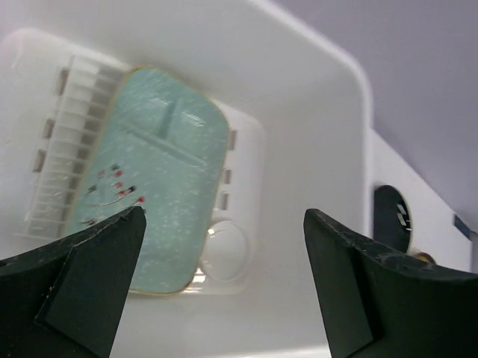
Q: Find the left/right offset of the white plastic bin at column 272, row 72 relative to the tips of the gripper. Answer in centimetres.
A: Close to 4.3 centimetres to the right.
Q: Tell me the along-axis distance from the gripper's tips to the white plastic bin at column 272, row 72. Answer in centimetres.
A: I'd say 18.8 centimetres.
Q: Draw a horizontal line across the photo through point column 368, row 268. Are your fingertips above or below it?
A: In the photo, the fingertips are above point column 368, row 268.
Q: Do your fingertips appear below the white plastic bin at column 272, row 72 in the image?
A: Yes.
